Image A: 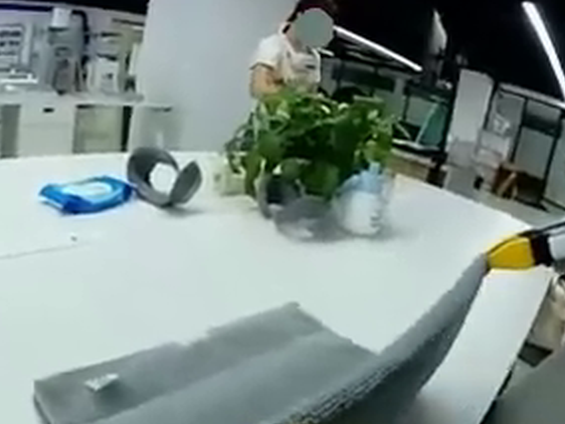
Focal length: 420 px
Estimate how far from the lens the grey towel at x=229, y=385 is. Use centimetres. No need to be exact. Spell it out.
thirty-seven centimetres
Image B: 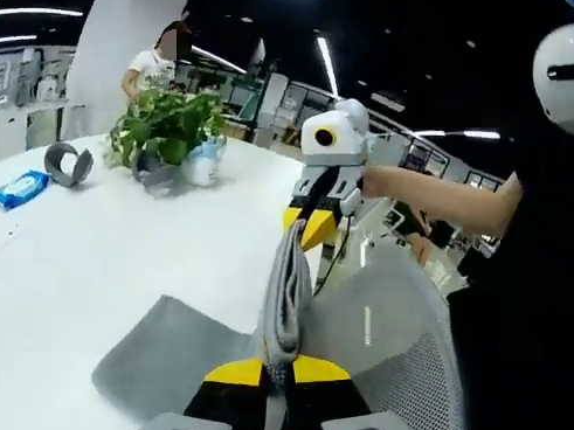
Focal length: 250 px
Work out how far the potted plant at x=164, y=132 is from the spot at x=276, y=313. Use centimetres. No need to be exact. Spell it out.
sixty-eight centimetres
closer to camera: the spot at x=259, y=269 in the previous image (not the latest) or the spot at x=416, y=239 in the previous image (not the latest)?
the spot at x=259, y=269 in the previous image (not the latest)
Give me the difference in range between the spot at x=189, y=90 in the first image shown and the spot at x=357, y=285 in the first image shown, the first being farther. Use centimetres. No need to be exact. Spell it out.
two hundred seventy-eight centimetres
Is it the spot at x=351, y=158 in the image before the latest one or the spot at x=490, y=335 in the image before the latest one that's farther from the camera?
the spot at x=351, y=158 in the image before the latest one
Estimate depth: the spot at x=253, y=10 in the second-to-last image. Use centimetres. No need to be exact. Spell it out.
three hundred fifty-five centimetres
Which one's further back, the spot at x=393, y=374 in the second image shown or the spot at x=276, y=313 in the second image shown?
the spot at x=393, y=374 in the second image shown
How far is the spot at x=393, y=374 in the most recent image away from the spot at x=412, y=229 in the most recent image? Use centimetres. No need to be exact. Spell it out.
two hundred eighty centimetres
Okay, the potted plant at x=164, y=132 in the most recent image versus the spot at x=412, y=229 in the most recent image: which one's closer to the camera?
the potted plant at x=164, y=132 in the most recent image
